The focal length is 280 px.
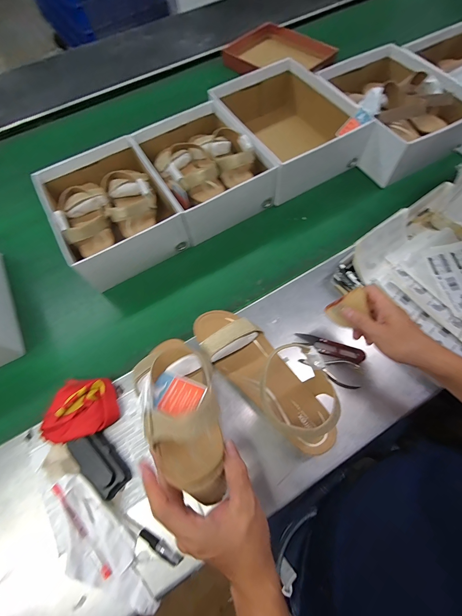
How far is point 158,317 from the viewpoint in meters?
0.535

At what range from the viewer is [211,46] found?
97.5cm

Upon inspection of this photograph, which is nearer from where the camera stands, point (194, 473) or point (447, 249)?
point (194, 473)

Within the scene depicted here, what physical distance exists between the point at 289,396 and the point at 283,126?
684mm

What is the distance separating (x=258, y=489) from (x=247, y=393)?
156mm

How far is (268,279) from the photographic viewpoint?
55.9 centimetres

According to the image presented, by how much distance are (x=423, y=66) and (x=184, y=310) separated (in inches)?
31.69

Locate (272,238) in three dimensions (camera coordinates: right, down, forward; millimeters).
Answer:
(91, -154, 612)

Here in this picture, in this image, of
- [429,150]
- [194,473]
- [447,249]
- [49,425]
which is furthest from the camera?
[429,150]

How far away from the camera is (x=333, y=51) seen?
0.823 meters

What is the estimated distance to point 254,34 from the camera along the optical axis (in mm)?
941

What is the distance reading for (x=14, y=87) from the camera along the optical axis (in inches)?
32.60

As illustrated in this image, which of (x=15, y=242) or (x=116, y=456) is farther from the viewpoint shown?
(x=15, y=242)

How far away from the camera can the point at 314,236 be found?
60.0 centimetres

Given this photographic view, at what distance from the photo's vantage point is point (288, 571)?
1.342 ft

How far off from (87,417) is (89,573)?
195 millimetres

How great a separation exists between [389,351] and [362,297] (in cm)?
8.0

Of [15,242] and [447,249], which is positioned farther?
[15,242]

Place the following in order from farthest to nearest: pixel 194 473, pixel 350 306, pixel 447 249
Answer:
pixel 447 249 → pixel 350 306 → pixel 194 473

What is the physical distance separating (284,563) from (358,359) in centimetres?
32.6

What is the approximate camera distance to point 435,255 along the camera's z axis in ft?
1.688

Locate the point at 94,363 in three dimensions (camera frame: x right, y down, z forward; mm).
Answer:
(-246, 100, 501)

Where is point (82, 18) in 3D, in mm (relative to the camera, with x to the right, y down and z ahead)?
(-898, -1760, 1680)
